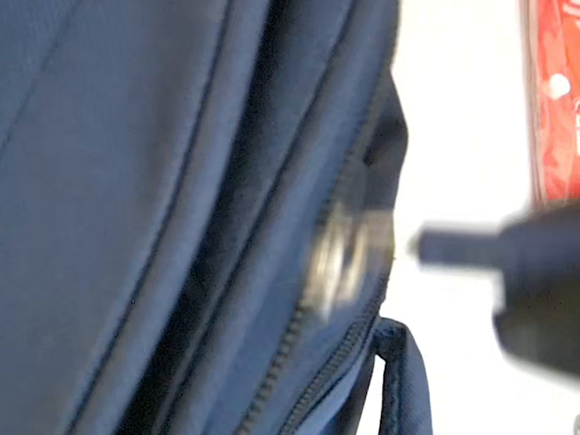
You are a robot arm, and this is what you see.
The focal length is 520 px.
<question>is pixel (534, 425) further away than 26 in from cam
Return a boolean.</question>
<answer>False</answer>
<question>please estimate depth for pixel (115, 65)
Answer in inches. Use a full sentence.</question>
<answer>Relative to the camera, pixel (115, 65) sits at a depth of 2.6 in.</answer>
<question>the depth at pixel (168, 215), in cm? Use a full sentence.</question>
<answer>Seen from the camera, pixel (168, 215) lies at a depth of 6.5 cm.</answer>
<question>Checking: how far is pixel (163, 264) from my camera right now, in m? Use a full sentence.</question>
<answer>Relative to the camera, pixel (163, 264) sits at a depth of 0.065 m.</answer>
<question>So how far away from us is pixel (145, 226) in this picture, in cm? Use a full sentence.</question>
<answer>The distance from the camera to pixel (145, 226) is 6.5 cm.</answer>
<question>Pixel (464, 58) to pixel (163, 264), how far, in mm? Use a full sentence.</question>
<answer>The segment joining pixel (464, 58) and pixel (163, 264) has a length of 305 mm.</answer>
